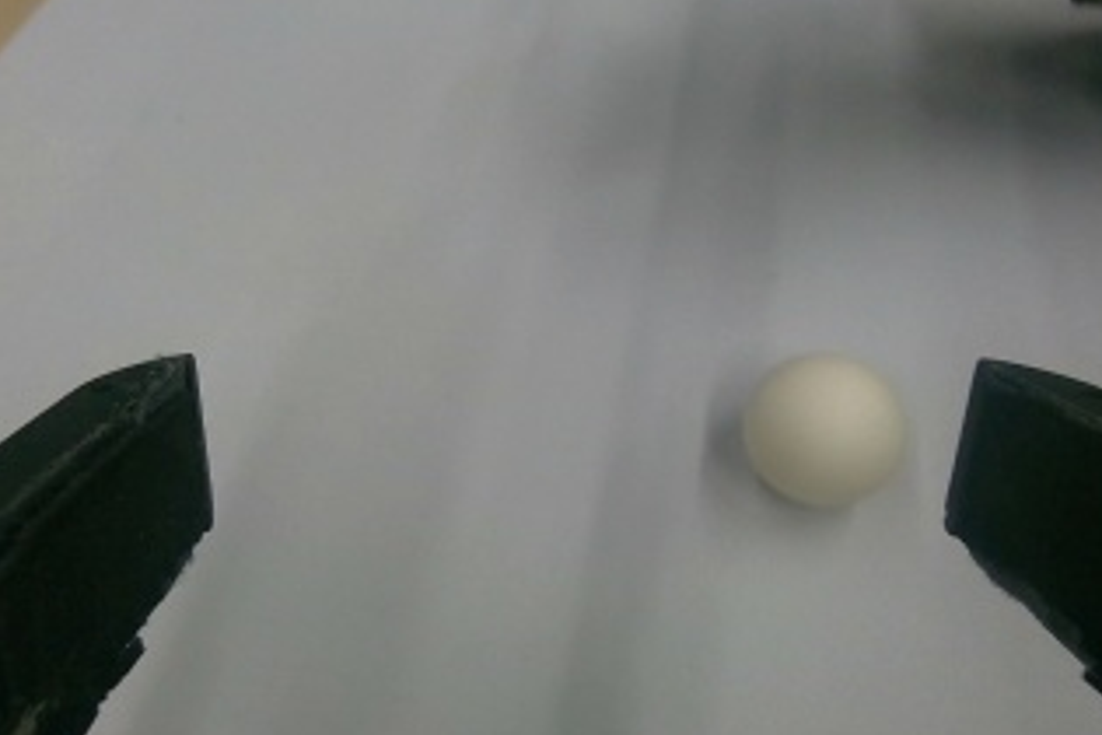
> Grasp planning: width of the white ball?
About 3.9 centimetres.
